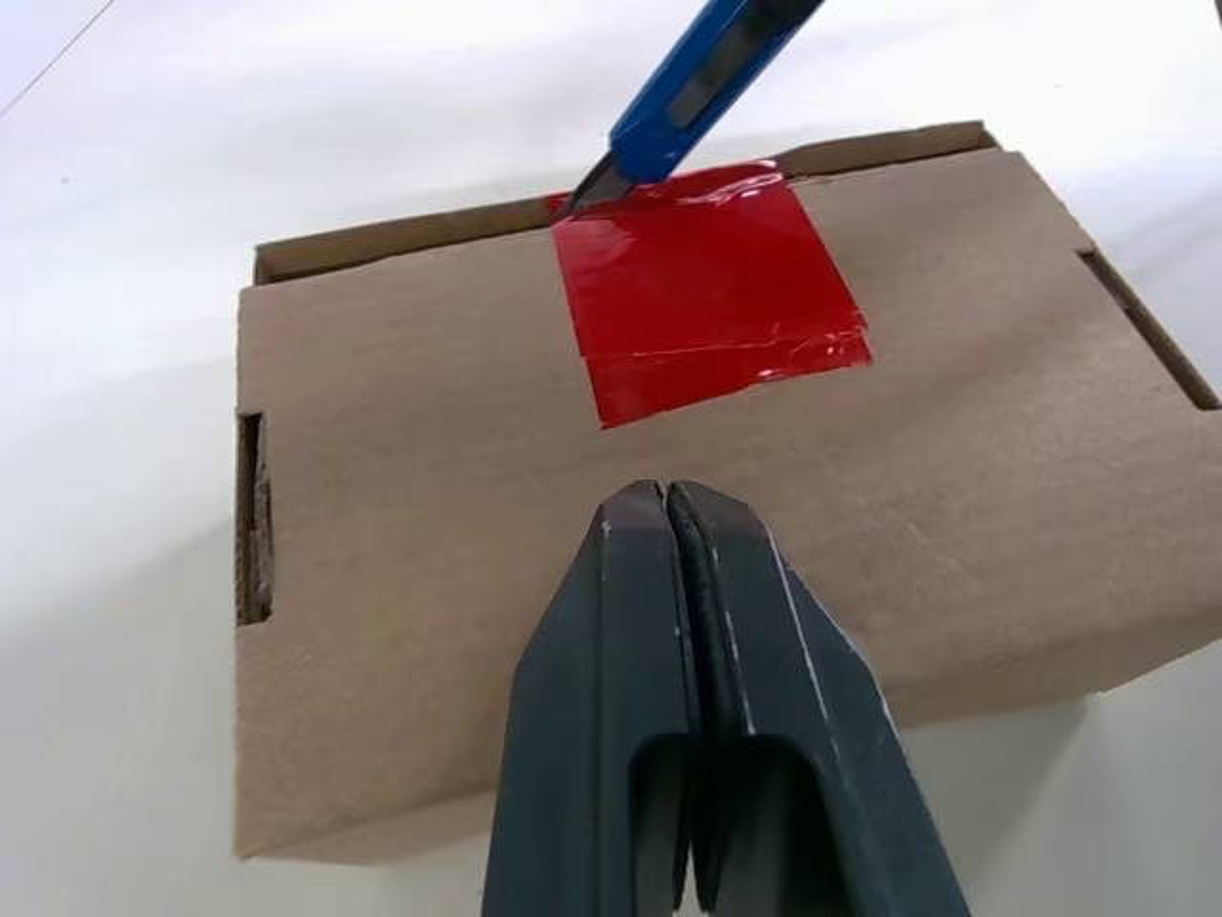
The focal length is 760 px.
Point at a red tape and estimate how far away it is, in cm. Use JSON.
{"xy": [707, 287], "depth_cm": 12.6}
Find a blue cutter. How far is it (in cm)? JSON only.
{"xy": [736, 37], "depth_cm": 12.1}
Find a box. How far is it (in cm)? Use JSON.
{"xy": [995, 497], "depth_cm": 10.2}
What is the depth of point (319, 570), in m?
0.101
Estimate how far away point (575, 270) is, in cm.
12.9
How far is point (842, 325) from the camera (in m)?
0.120
